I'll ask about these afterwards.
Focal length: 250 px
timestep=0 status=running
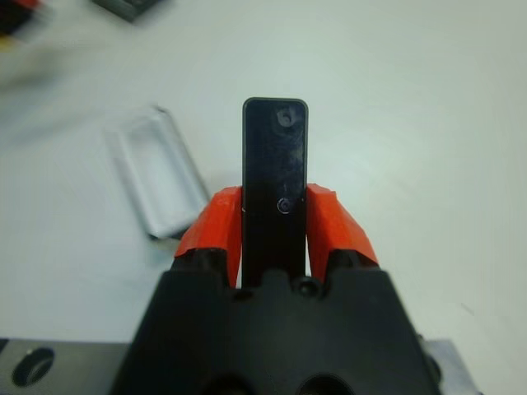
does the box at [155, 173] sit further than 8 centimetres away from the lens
yes
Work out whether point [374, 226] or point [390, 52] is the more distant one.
point [390, 52]
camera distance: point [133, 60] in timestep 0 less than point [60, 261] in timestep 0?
no
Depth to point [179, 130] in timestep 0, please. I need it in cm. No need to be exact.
21 centimetres
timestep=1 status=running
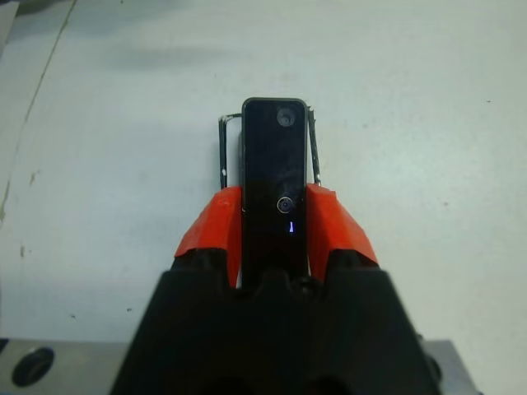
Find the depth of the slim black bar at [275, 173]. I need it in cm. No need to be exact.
11 centimetres
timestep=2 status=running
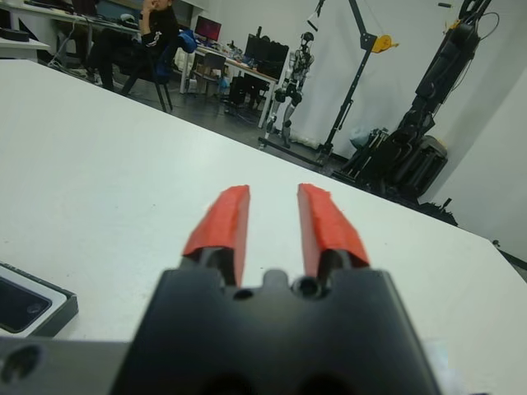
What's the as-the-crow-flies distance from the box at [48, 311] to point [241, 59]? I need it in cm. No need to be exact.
354 centimetres
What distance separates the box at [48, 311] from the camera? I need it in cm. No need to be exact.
16 centimetres
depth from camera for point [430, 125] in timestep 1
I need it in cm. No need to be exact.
13 centimetres
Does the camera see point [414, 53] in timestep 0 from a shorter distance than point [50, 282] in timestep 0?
no
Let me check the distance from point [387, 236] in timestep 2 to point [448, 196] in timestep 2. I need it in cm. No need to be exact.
249 centimetres
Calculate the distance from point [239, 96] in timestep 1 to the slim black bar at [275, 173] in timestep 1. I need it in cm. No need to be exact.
7 centimetres
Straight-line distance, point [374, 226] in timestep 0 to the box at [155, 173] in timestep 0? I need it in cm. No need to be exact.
16 centimetres
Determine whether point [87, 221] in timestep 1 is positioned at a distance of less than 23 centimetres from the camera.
yes
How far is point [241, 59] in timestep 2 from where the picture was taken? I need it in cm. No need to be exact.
308 centimetres
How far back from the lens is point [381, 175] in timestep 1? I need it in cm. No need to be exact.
13 centimetres
